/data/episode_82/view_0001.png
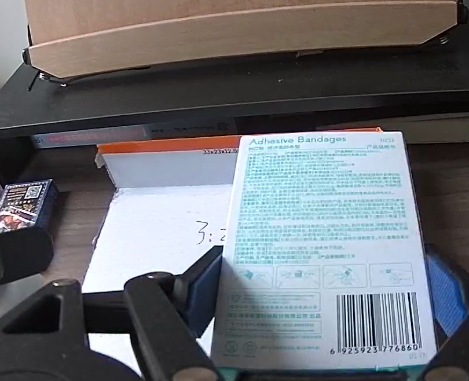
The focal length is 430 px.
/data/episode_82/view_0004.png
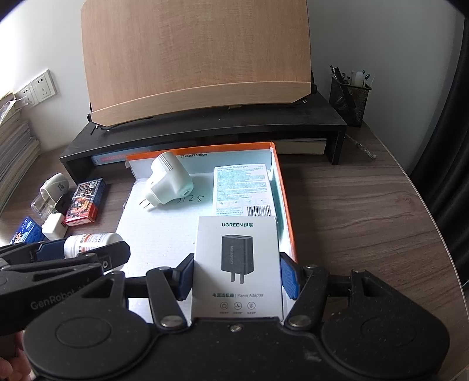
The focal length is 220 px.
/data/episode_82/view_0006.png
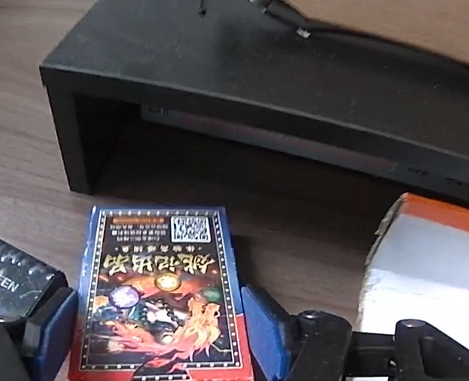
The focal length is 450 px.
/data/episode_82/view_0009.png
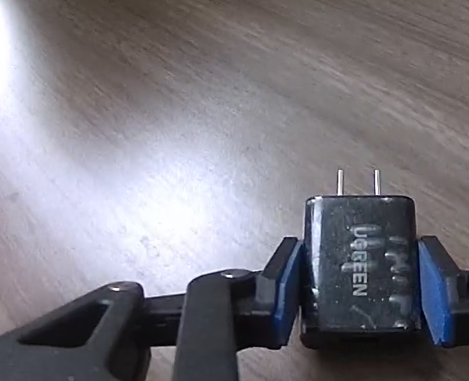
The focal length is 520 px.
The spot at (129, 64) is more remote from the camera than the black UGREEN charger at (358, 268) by 12 centimetres.
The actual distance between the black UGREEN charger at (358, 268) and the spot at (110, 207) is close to 11 centimetres.
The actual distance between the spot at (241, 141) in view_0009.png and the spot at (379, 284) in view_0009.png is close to 10 centimetres.
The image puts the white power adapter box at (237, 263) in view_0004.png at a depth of 12 centimetres.
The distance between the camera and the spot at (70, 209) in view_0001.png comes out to 37 centimetres.
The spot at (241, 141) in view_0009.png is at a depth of 20 centimetres.
